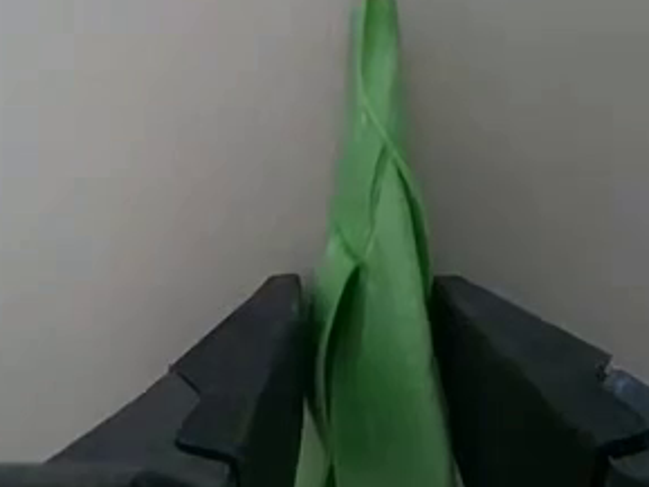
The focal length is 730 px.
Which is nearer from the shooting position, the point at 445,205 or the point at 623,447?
the point at 623,447

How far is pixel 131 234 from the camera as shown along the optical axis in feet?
0.330

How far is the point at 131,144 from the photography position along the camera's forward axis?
0.100 metres

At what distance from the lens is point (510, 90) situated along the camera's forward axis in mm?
103

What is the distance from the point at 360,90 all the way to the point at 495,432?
4.6cm

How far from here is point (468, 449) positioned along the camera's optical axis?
90mm

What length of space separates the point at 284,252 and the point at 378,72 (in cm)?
2.8

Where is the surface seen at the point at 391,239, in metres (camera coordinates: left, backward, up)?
(-0.008, -0.092, 0.001)

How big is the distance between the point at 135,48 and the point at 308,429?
58mm

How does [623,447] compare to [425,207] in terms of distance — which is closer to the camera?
[623,447]

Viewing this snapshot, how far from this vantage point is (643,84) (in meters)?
0.104

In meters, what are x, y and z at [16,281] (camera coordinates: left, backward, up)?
(0.043, -0.100, -0.005)

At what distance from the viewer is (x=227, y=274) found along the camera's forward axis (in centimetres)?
10.2

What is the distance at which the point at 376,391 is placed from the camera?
9.3cm

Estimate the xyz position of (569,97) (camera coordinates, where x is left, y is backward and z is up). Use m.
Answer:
(-0.035, -0.104, 0.021)

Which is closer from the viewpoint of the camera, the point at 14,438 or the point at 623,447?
the point at 623,447

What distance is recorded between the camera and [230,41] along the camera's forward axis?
0.100 meters

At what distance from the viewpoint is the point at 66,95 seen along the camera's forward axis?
3.90 inches

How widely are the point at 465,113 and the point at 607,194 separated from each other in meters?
0.023

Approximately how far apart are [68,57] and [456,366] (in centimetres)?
6.7

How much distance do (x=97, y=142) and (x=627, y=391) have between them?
2.85 inches
